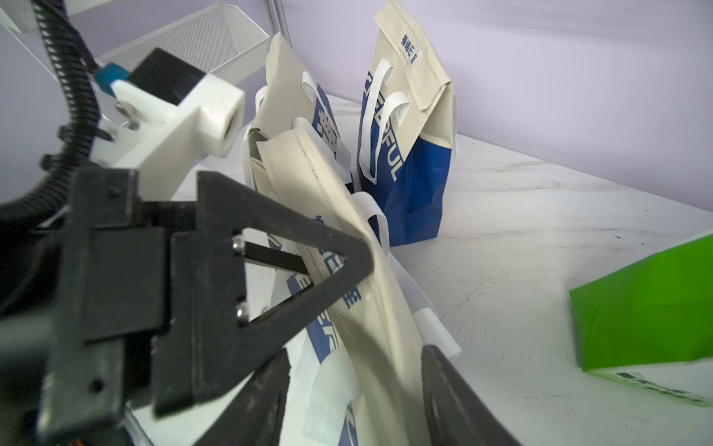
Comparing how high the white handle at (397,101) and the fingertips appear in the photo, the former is higher.
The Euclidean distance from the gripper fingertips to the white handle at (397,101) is 0.247 m.
